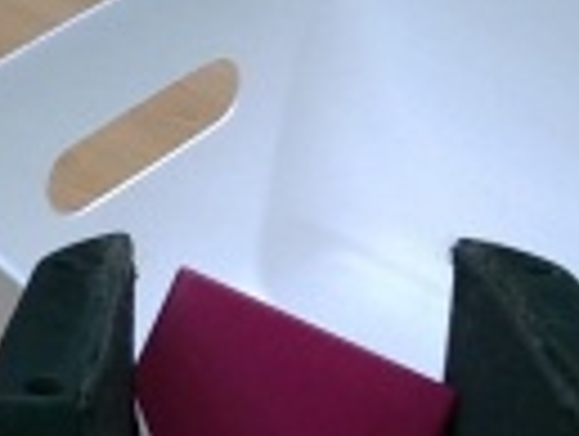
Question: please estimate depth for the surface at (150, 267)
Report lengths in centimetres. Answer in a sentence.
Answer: The estimated depth of the surface at (150, 267) from the camera is 34.7 cm.

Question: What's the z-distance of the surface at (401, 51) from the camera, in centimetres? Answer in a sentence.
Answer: In this image, the depth of the surface at (401, 51) is roughly 34.3 cm.

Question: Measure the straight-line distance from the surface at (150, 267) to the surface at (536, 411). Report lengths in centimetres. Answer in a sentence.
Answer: The direct distance between the surface at (150, 267) and the surface at (536, 411) works out to 27.4 cm.

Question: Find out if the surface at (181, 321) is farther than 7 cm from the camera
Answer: Yes

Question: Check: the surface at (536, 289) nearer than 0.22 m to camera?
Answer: Yes

